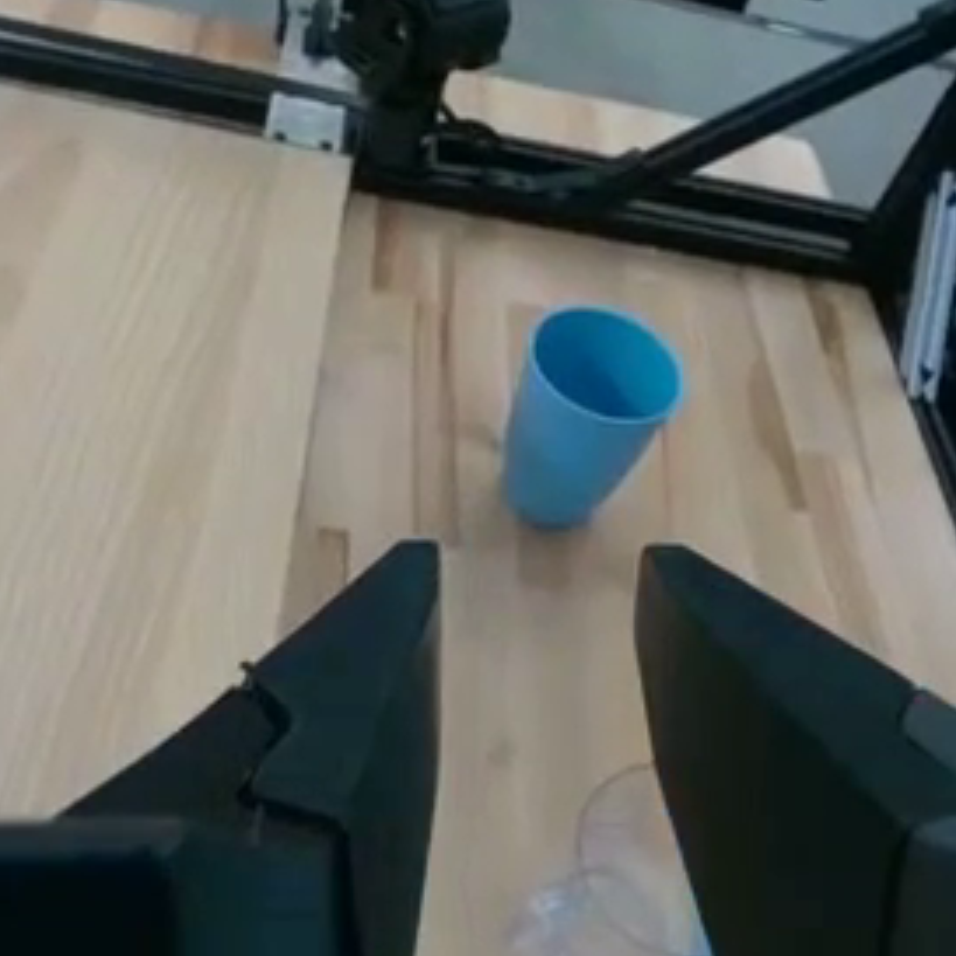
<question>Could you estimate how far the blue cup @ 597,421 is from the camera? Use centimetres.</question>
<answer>Roughly 53 centimetres.</answer>
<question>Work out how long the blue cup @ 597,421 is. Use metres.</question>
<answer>It comes to about 0.12 metres.</answer>
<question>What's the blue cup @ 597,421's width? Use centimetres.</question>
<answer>Around 7 centimetres across.</answer>
